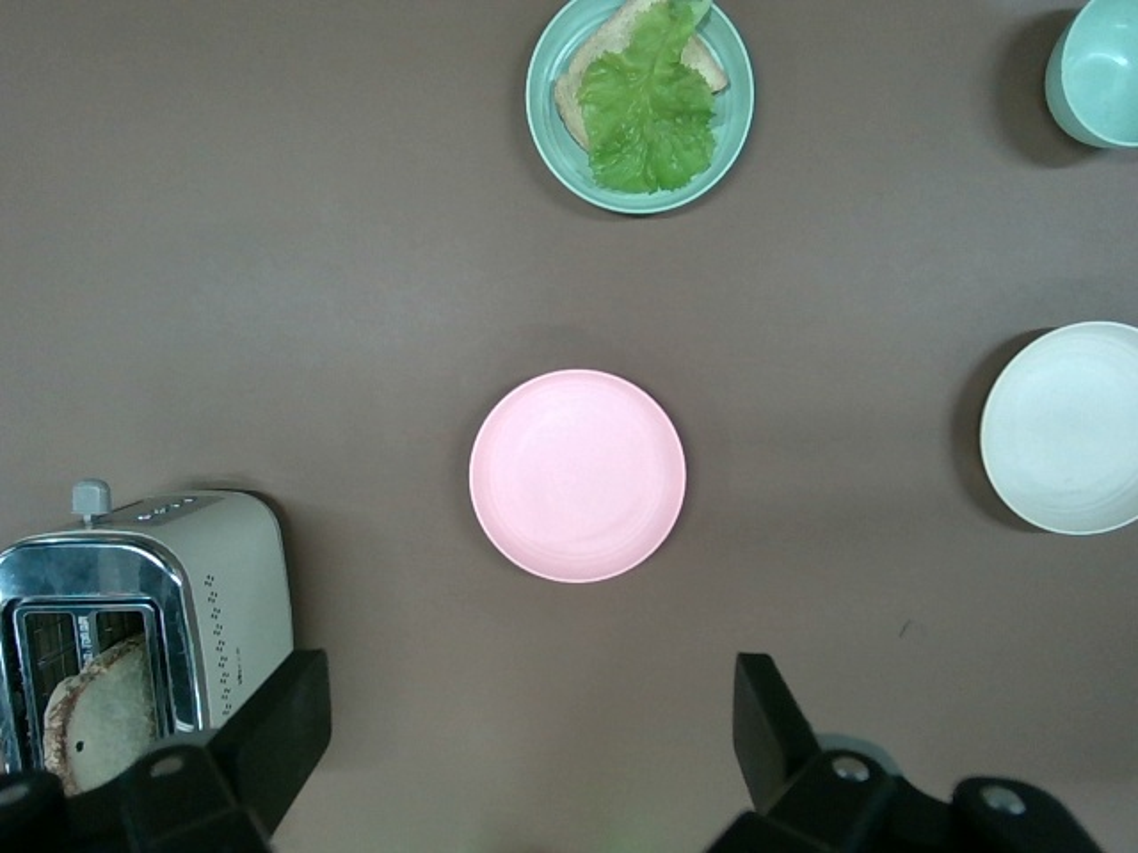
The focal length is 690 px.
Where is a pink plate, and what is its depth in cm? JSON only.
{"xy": [578, 478], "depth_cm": 65.7}
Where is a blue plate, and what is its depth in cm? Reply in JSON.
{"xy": [729, 45], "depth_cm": 59.9}
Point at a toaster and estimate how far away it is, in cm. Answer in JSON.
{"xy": [175, 573], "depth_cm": 50.0}
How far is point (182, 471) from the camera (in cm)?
65.9
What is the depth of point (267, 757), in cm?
12.1
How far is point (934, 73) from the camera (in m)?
0.62
